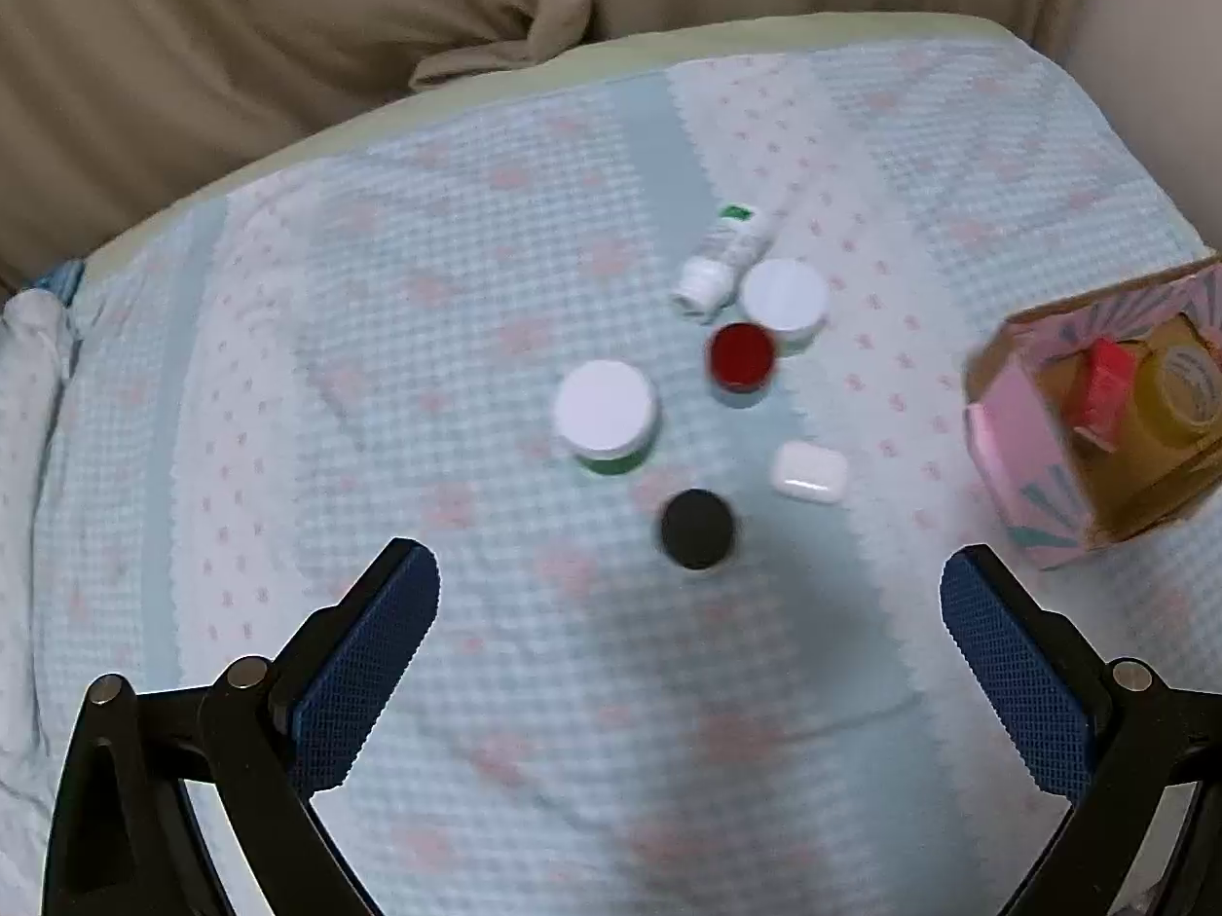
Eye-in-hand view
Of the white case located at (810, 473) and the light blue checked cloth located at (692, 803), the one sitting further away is the white case.
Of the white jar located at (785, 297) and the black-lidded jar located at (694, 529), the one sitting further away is the white jar.
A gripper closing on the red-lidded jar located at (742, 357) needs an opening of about 51 mm.
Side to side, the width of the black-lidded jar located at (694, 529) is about 51 mm.
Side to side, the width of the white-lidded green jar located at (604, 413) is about 74 mm.
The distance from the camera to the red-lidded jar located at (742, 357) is 432 mm.
